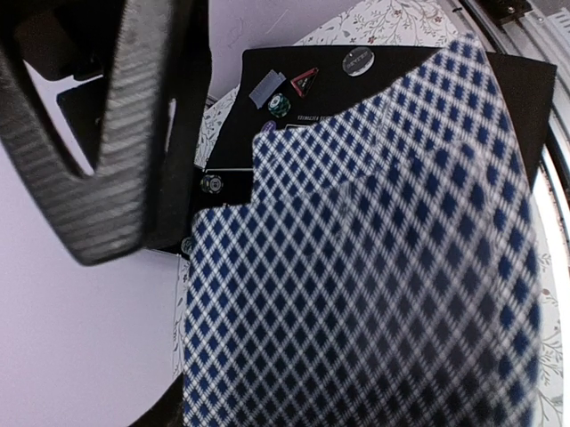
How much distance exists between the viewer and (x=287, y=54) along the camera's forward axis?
2.037ft

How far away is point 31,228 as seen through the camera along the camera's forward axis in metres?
0.456

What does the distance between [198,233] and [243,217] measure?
0.42 inches

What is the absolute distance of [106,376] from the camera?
483 millimetres

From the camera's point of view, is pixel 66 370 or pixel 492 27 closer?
pixel 492 27

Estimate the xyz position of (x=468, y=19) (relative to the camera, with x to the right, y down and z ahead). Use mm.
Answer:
(300, -307, 360)

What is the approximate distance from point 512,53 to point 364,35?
0.281 meters

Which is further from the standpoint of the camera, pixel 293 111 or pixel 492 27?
pixel 293 111

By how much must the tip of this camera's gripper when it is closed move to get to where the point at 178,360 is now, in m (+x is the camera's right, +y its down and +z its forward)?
(-0.235, 0.290, 0.507)

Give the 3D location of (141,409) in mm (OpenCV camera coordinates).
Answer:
(-304, 431, 507)

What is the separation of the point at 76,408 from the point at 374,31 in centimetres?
91.7

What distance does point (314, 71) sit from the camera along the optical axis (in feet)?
1.793

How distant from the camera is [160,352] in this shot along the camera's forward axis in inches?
23.33

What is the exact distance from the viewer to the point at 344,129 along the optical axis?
6.7 centimetres

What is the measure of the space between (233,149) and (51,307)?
0.514 meters

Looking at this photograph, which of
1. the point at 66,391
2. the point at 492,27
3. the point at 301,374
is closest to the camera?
the point at 301,374

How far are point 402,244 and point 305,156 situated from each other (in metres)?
0.032

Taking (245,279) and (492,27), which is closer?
(245,279)

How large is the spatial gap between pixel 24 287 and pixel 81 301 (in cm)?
12.3

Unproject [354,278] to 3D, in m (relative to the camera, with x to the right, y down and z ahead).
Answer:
(0.012, 0.012, 0.050)

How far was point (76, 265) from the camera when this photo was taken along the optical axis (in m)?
0.511

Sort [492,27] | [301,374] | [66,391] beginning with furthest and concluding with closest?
[66,391] > [492,27] > [301,374]

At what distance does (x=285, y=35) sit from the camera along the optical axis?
67.4cm

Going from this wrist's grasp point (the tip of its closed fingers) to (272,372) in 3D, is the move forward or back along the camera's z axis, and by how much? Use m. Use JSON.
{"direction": "back", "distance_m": 0.041}

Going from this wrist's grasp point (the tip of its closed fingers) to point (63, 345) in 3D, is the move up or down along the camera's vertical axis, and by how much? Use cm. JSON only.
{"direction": "down", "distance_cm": 21.1}

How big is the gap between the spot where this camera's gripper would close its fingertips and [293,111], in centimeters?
52.2

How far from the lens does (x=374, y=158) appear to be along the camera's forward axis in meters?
0.063
